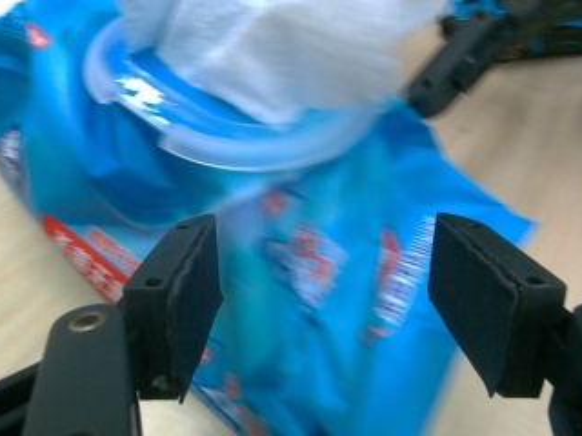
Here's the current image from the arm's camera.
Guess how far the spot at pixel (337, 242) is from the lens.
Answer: Close to 11.3 cm.
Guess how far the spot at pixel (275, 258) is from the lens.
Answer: Close to 10.8 cm.
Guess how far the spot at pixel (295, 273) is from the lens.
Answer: Close to 10.6 cm.
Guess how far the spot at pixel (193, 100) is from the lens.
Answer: Close to 12.4 cm.
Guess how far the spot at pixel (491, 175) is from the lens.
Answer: Close to 21.4 cm.
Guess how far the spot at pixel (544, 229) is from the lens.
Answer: Close to 19.6 cm.
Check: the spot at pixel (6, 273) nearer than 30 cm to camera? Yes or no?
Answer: Yes.
